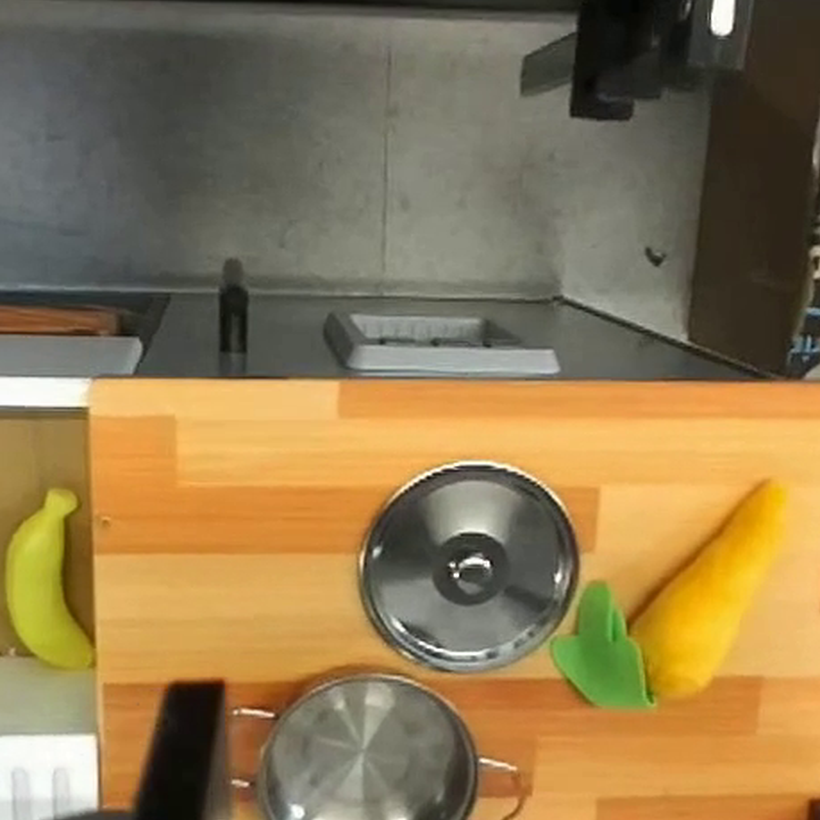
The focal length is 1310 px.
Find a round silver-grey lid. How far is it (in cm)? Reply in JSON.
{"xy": [470, 563], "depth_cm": 58.3}
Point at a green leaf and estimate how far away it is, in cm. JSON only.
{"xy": [601, 656], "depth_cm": 59.1}
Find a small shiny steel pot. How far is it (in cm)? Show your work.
Position in the image: (372, 774)
Edges: (263, 809), (472, 741)
Span in pixels = sqrt((472 - 263)^2 + (809 - 741)^2) = 220 px
Actual span: about 10.1 cm
Depth = focal length * actual span / span in pixels = 1310 * 10.1 / 220 = 60.1 cm
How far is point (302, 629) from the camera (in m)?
0.586
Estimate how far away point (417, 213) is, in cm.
111.7
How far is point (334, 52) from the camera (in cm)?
107.3
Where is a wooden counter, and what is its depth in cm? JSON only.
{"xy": [243, 443], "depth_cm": 56.2}
